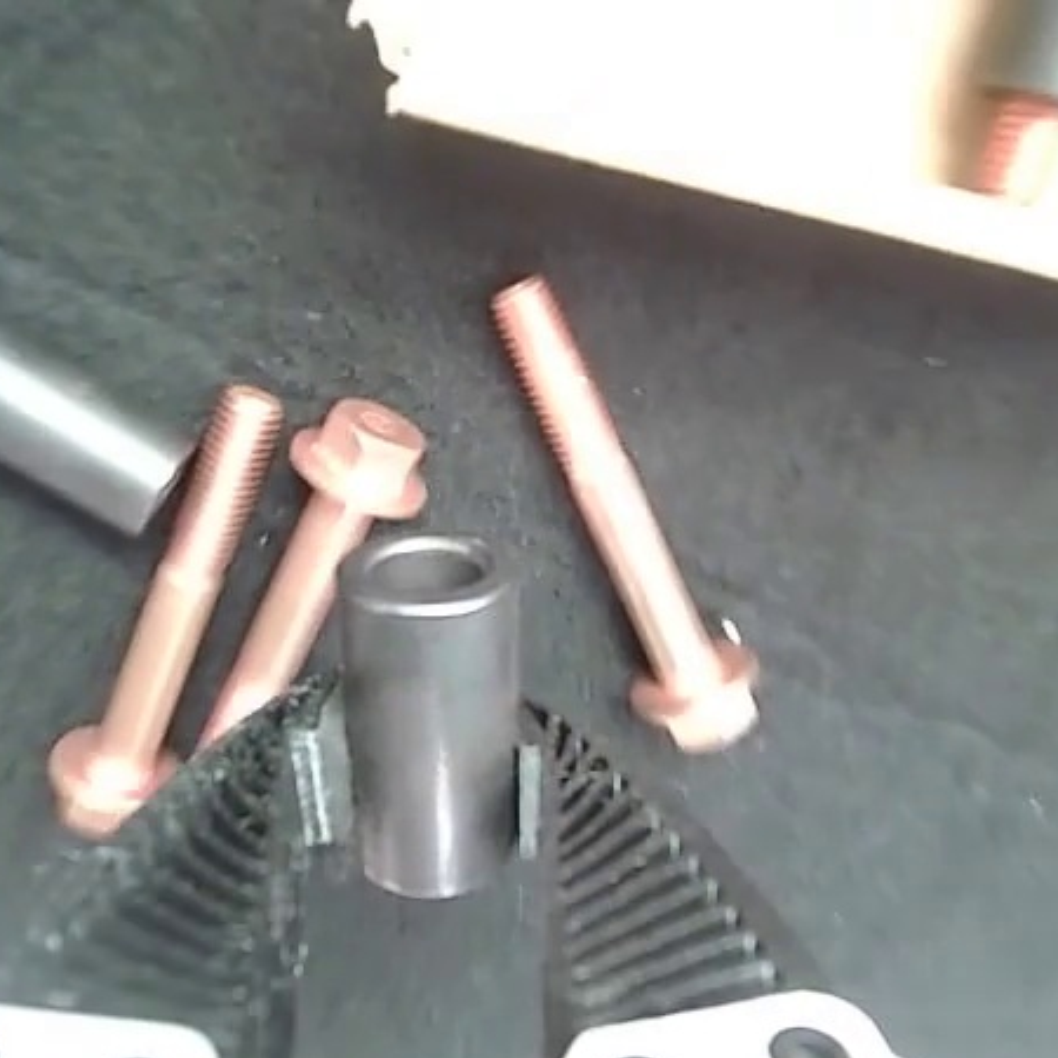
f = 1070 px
(1) The dark steel sleeve at <424, 708> — real length?
A. 1.2 inches B. 2.4 inches C. 0.8 inches D. 1.7 inches
Solution: D
(2) From where the camera stands, is the dark steel sleeve at <424, 708> or the loose sleeve at <48, 424> closer?
A. the loose sleeve B. the dark steel sleeve
Solution: B
(3) Can I get the width of the dark steel sleeve at <424, 708>?
Solution: 0.8 inches
